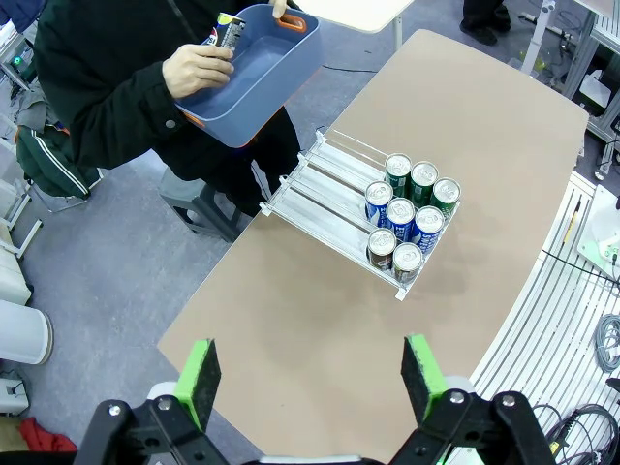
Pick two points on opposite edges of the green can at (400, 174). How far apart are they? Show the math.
Physical size ≈ 4.6 cm
Edges: (386, 174), (410, 175)
Apparent size = √((410 − 386)² + (175 − 174)²) = 24 px
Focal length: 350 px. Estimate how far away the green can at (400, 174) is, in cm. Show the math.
Depth = focal length × physical size / apparent size = 350 × 4.6 / 24 = 67.1 cm
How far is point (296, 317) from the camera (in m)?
0.72
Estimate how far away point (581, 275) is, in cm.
72.9
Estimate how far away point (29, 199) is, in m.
2.31
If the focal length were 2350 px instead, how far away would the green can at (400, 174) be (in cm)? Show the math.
Depth = focal length × physical size / apparent size = 2350 × 4.6 / 24 = 450.4 cm
